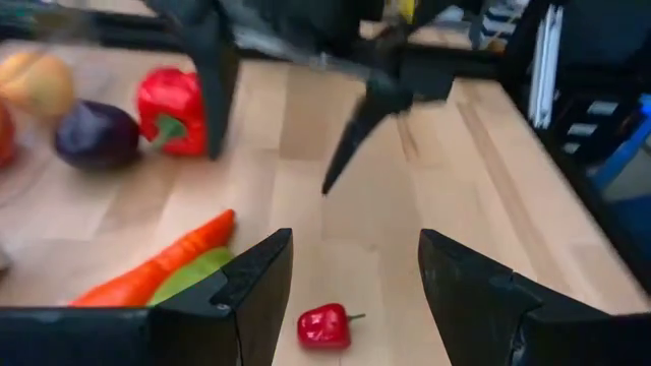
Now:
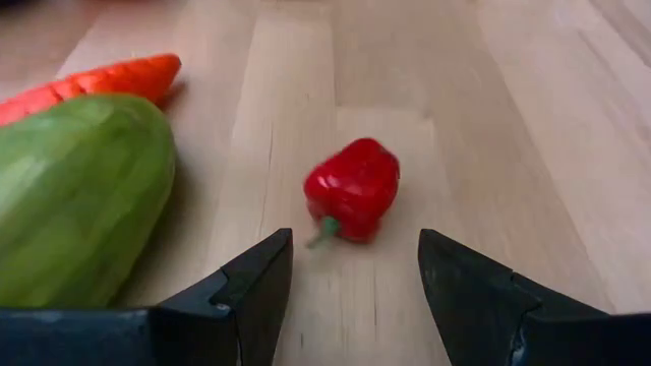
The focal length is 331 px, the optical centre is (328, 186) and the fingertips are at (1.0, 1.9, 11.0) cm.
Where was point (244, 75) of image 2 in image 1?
[270, 217]
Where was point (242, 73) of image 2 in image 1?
[269, 216]
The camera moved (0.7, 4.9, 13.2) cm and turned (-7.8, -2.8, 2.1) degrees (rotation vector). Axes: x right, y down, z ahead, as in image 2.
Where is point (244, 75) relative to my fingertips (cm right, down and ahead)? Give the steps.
In image 1: (270, 217)
Lens distortion: small
Corrected for the turn = (270, 217) rotated by (7.8, 2.8, -2.1) degrees = (287, 174)
Disparity in y = 174 − 75 = 99 px
Pixels from centre = 174 − 186 = -12 px
Depth = (focal length × move down − pixels from centre × move ahead) / disparity = (331 × 4.9 − (-12) × 13.2) / 99 = (1621.9 − (-158.4)) / 99 = 1780.3 / 99 = 18.0 cm
Right of the camera = (x − centre x) × depth / focal length = (244 − 328) × 18.0 / 331 = -4.6 cm
Down from the camera = (y − centre y) × depth / focal length = (75 − 186) × 18.0 / 331 = -6.0 cm
From the fingertips = (right, down, depth) − fingertips = (-4.6, -6.0, 18.0) − (1.0, 1.9, 11.0) = (-5.6, -7.9, 7.0) cm
Between the fingers? no
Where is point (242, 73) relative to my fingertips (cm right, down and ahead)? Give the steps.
In image 1: (269, 216)
Lens distortion: small
Corrected for the turn = (269, 216) rotated by (7.8, 2.8, -2.1) degrees = (286, 173)
Disparity in y = 173 − 73 = 100 px
Pixels from centre = 173 − 186 = -13 px
Depth = (focal length × move down − pixels from centre × move ahead) / disparity = (331 × 4.9 − (-13) × 13.2) / 100 = (1621.9 − (-171.6)) / 100 = 1793.5 / 100 = 17.9 cm
Right of the camera = (x − centre x) × depth / focal length = (242 − 328) × 17.9 / 331 = -4.7 cm
Down from the camera = (y − centre y) × depth / focal length = (73 − 186) × 17.9 / 331 = -6.1 cm
From the fingertips = (right, down, depth) − fingertips = (-4.7, -6.1, 17.9) − (1.0, 1.9, 11.0) = (-5.7, -8.0, 6.9) cm
Between the fingers? no
